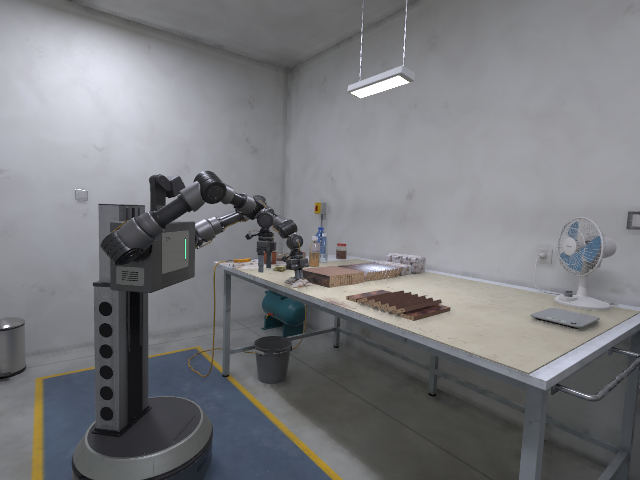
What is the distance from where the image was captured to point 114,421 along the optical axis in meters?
1.53

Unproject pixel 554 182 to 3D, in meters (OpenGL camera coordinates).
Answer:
(1.277, 0.313, -1.969)

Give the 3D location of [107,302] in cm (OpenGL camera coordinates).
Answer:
(-87.8, -25.8, -149.4)

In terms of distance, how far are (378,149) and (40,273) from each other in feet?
9.48

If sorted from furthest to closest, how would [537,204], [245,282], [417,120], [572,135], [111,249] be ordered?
1. [245,282]
2. [417,120]
3. [537,204]
4. [572,135]
5. [111,249]

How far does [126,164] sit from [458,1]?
2.88m

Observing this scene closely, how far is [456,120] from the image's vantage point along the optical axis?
2.42m

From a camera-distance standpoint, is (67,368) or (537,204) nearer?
(537,204)

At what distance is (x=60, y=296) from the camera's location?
2960mm

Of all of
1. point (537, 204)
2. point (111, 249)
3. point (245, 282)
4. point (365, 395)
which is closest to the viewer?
point (111, 249)

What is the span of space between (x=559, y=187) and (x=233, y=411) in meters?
2.26

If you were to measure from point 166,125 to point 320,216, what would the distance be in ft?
5.48

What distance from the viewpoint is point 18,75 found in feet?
8.82

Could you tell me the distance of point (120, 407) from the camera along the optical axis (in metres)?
1.53

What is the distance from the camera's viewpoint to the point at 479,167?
2.30m

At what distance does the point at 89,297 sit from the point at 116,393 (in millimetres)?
1924

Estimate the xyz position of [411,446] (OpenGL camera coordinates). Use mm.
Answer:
(488, -1101, -1928)

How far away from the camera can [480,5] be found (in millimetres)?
2278

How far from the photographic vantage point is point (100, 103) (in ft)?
9.88

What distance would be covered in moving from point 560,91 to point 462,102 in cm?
58.0

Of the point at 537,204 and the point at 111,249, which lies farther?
the point at 537,204

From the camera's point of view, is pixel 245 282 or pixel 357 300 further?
pixel 245 282

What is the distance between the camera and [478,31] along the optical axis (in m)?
2.29
